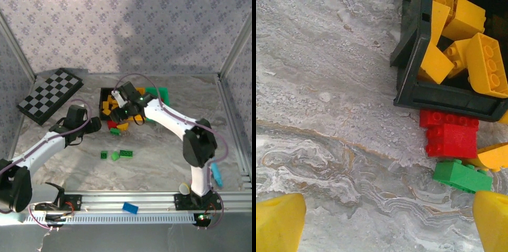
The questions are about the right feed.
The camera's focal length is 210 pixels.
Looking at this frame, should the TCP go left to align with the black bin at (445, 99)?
No
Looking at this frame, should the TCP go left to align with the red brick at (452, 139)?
No
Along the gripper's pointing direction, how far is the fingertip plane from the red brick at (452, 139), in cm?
About 10.8 centimeters.
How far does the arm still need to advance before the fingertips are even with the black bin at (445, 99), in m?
0.122 meters.
